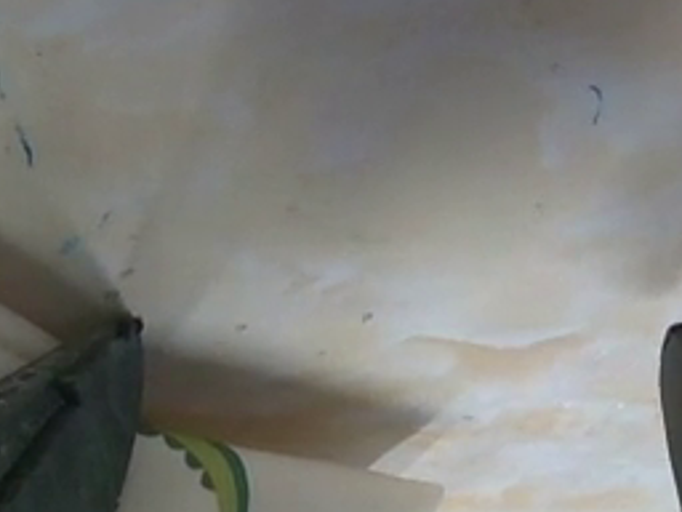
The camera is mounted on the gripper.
### I need to know if point (137, 116) is closer than 20cm to the camera.
(A) Yes
(B) No
(A)

### i need the depth for point (342, 468)
(A) 8.2cm
(B) 79.4cm
(C) 17.4cm
(D) 37.2cm
(C)

### Tell me the distance between the camera and point (334, 254).
(A) 25.2cm
(B) 14.1cm
(B)

### Distance, point (33, 129) to point (576, 369)?
(A) 20.7cm
(B) 44.8cm
(C) 9.6cm
(D) 96.9cm
(C)

### How far away does point (33, 129) sit from the point where this was shot?
(A) 7.5cm
(B) 11.8cm
(C) 4.8cm
(B)

### what depth is point (576, 369) at
(A) 31.0cm
(B) 17.1cm
(B)

### Distance of point (435, 68) from the lens?
(A) 6.2cm
(B) 3.4cm
(C) 20.8cm
(D) 11.4cm
(D)

### How far from the camera would you say point (281, 209) is?
(A) 13.2cm
(B) 4.2cm
(C) 7.4cm
(D) 23.4cm
(A)

